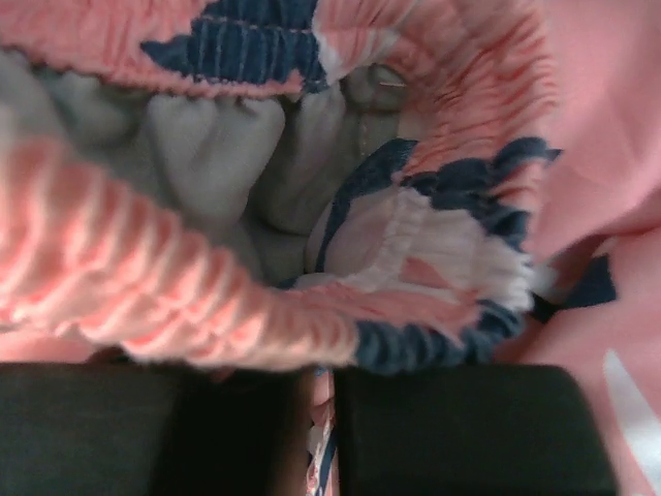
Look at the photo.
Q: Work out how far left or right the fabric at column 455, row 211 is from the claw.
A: Right by 3.3 cm.
